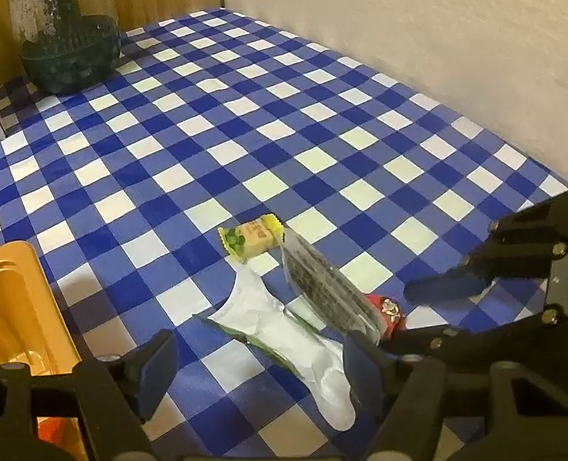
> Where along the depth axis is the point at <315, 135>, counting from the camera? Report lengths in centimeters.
40.0 cm
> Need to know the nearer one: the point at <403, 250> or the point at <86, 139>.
the point at <403, 250>
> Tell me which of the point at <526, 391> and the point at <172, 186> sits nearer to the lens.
the point at <526, 391>
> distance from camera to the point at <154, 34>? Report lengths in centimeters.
56.1 cm
